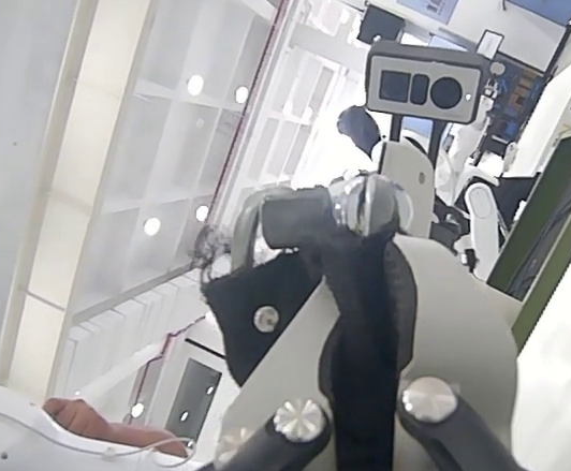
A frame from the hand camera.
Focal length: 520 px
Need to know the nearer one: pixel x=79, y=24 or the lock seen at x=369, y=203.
The lock seen at x=369, y=203.
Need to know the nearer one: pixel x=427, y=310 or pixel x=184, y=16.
Pixel x=427, y=310.
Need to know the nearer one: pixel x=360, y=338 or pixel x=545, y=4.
Pixel x=360, y=338.
